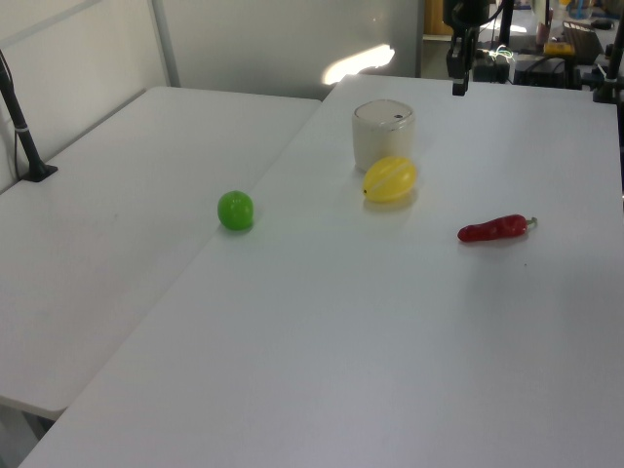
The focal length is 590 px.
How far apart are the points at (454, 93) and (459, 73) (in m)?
0.05
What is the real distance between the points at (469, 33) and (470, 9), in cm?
5.4
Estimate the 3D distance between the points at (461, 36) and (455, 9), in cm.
4.4
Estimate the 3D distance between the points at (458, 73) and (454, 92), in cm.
4.6
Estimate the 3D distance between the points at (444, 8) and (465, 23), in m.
0.04
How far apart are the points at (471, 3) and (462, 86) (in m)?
0.15
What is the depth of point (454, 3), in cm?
93.6
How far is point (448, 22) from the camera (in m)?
0.96
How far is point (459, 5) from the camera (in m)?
0.94
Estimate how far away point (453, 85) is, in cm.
104.5
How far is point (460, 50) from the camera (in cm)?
98.5
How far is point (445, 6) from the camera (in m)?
0.96
